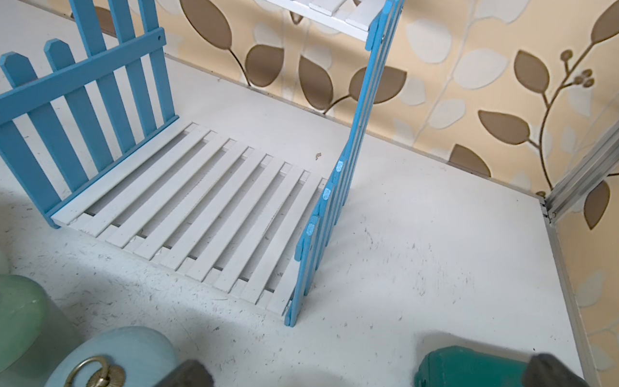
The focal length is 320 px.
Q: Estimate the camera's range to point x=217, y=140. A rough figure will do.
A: About 55 cm
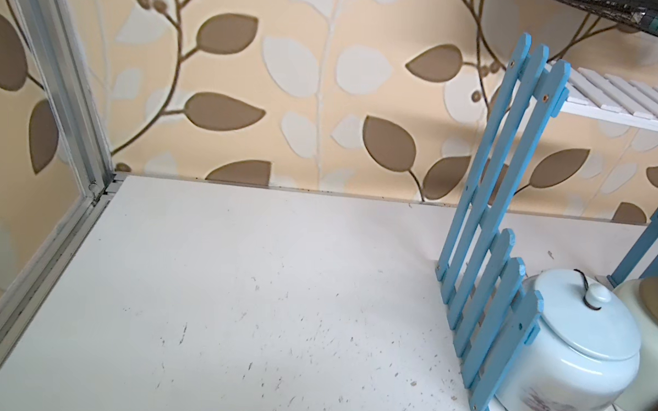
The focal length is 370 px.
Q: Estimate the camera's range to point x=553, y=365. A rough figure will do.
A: About 27 cm
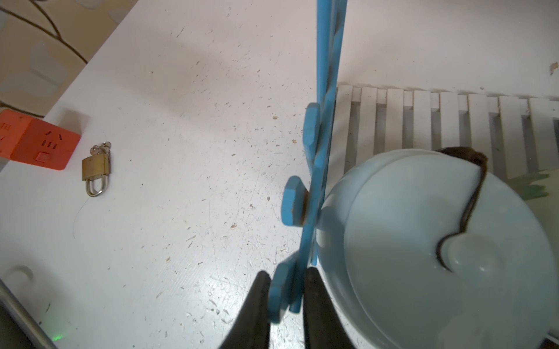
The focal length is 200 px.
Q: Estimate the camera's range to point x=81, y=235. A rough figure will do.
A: About 27 cm
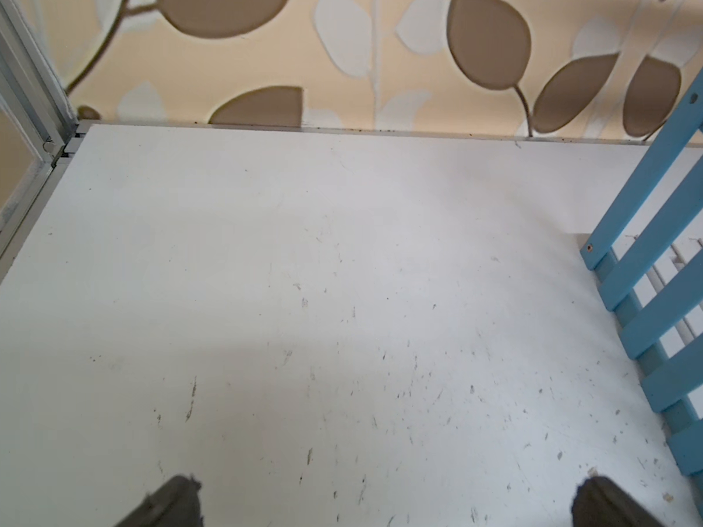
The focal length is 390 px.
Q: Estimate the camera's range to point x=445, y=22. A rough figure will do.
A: About 37 cm
